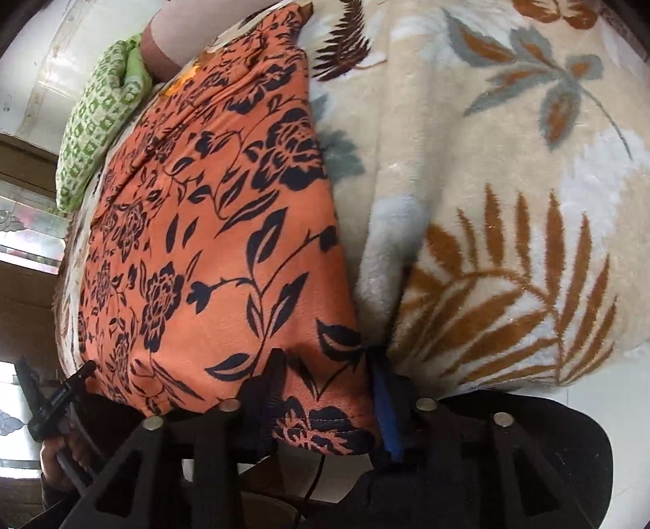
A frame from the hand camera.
**Estimate the extra distance from the camera to pixel 178,333 compared with pixel 406,252.
(1) 4 centimeters
(2) 13 centimeters
(3) 7 centimeters**
1

**Measure pixel 246,106 to the blanket near 513,196, straight line.
(1) 65 centimeters
(2) 21 centimeters
(3) 37 centimeters**
2

**Camera distance of the blanket near 513,196?
(1) 10 centimeters
(2) 6 centimeters**
1

**Give me the range from the camera to pixel 330,325.
(1) 18 centimeters
(2) 11 centimeters**
2

**From where this photo was taken, how far away is pixel 464,117?
(1) 11 centimeters
(2) 23 centimeters
(3) 46 centimeters
(4) 6 centimeters**
1

**In terms of distance to the camera, which is greater: pixel 426,258 or pixel 226,330?
(1) pixel 426,258
(2) pixel 226,330**
2

**What distance separates pixel 246,106 from the camera?
(1) 20 centimeters
(2) 11 centimeters**
1

